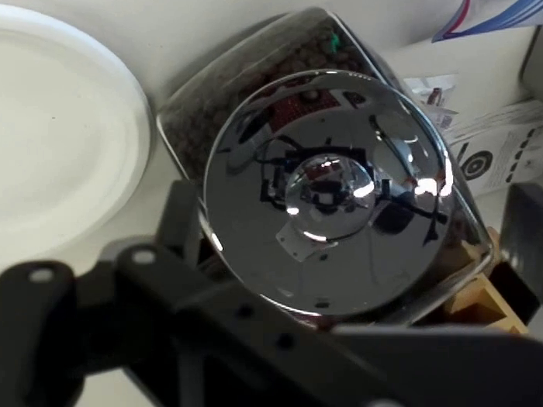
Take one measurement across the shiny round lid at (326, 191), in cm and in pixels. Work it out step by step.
Physical span ≈ 12.6 cm
Endpoints: (221, 132), (436, 253)
Apparent span = √((436 - 221)² + (253 - 132)²) = 247 px
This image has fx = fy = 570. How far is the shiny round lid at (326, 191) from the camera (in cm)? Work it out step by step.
Depth = focal length · physical span / apparent span = 570 · 12.6 / 247 = 29.1 cm
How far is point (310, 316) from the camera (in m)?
0.290
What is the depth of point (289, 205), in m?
0.291
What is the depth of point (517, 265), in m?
0.152
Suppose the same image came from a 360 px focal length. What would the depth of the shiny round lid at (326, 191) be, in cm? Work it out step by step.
Depth = focal length · physical span / apparent span = 360 · 12.6 / 247 = 18.4 cm
